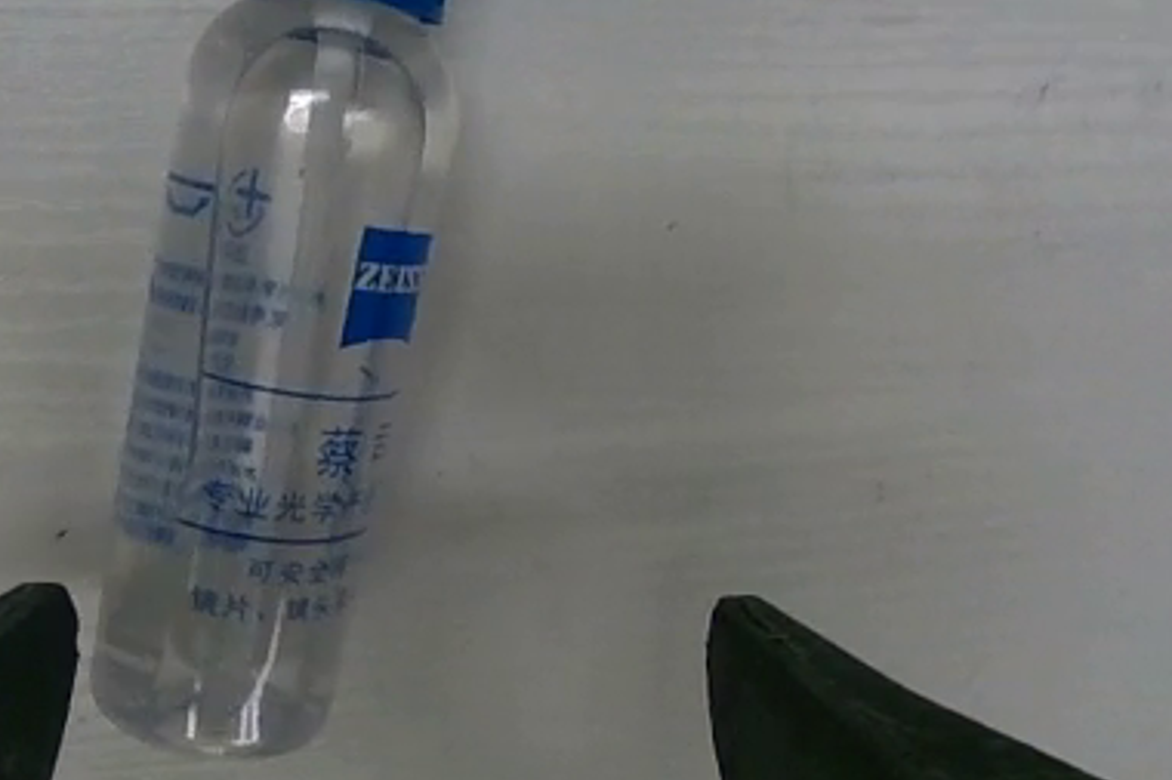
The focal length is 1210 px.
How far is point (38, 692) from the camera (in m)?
0.139
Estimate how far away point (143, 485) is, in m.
0.142
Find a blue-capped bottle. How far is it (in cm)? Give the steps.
Location: (313, 143)
Endpoints: (164, 204), (427, 255)
Span in pixels = √((427 - 164)² + (255 - 204)²) = 268 px
Physical span ≈ 3.1 cm
Depth = focal length × physical span / span in pixels = 1210 × 3.1 / 268 = 14.0 cm
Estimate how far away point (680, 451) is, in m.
0.175
